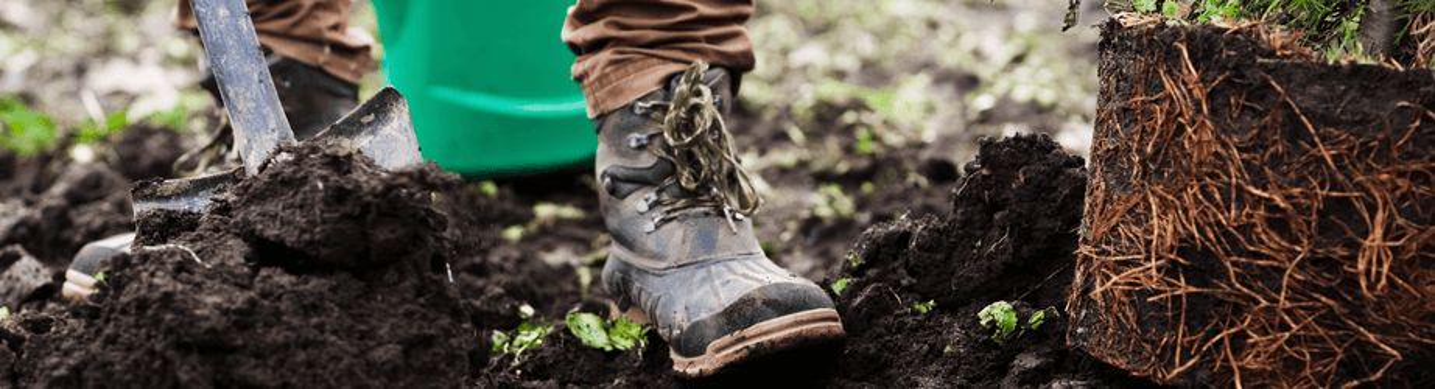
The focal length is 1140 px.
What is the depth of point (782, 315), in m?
0.767
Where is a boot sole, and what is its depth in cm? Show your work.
Location: (763, 341)
Edges: (673, 367), (841, 319)
Span in pixels = sqrt((841 - 673)^2 + (367 - 319)^2) = 175 px
Physical span: about 11.7 cm
Distance from the camera = focal length * physical span / span in pixels = 1140 * 11.7 / 175 = 76.2 cm
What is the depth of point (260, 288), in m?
0.613
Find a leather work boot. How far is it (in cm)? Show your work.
Location: (698, 232)
Edges: (638, 98), (750, 360)
Span in pixels = sqrt((750 - 638)^2 + (360 - 98)^2) = 285 px
Physical span: about 21.4 cm
Distance from the camera = focal length * physical span / span in pixels = 1140 * 21.4 / 285 = 85.6 cm
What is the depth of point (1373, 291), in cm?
57.6
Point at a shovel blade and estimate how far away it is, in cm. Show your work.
Location: (350, 131)
Edges: (136, 206), (410, 122)
Span in pixels = sqrt((410 - 136)^2 + (206 - 122)^2) = 287 px
Physical span: about 18.4 cm
Distance from the camera = focal length * physical span / span in pixels = 1140 * 18.4 / 287 = 73.1 cm
